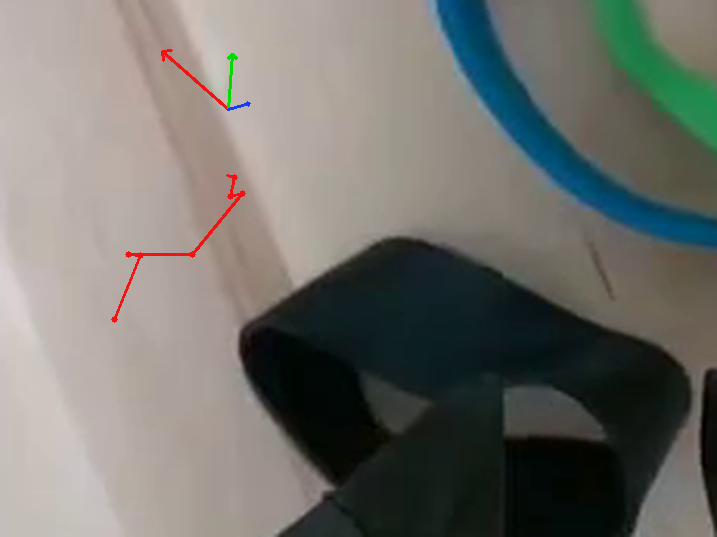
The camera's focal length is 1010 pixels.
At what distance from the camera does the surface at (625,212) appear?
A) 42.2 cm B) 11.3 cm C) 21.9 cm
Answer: B
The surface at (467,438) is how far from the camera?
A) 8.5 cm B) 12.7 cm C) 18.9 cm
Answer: A
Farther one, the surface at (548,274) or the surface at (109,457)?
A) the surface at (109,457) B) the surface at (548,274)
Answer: A
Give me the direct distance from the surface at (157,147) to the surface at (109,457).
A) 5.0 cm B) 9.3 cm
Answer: A
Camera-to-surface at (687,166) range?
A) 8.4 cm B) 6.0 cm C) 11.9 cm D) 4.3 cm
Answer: C
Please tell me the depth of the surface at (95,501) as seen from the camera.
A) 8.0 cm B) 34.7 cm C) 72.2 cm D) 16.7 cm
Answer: D
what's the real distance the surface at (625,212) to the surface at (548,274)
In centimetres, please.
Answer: 1.9 cm.
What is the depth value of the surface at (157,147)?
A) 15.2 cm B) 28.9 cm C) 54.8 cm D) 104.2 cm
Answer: A
